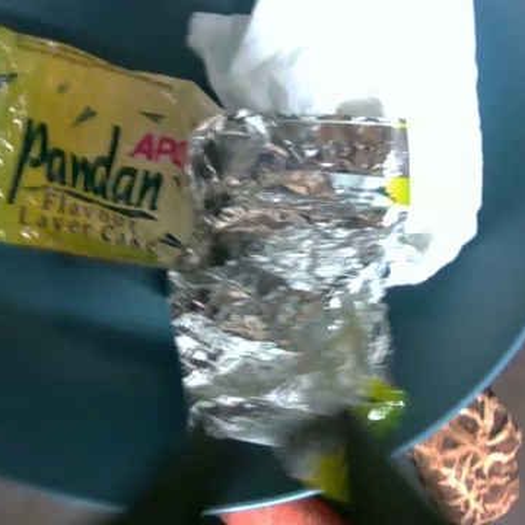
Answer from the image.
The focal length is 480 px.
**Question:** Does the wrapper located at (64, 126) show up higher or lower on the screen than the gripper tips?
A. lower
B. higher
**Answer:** B. higher

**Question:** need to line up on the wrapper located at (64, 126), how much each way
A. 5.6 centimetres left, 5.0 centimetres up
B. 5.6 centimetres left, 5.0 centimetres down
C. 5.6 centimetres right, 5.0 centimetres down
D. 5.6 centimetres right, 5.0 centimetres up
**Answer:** A. 5.6 centimetres left, 5.0 centimetres up

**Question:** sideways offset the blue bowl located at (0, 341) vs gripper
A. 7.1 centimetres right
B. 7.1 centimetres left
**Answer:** B. 7.1 centimetres left

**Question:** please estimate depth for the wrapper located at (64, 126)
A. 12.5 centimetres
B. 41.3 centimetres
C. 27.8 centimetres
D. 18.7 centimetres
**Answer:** A. 12.5 centimetres

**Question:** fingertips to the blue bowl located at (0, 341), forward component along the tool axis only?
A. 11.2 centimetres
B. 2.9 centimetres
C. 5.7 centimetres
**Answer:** B. 2.9 centimetres

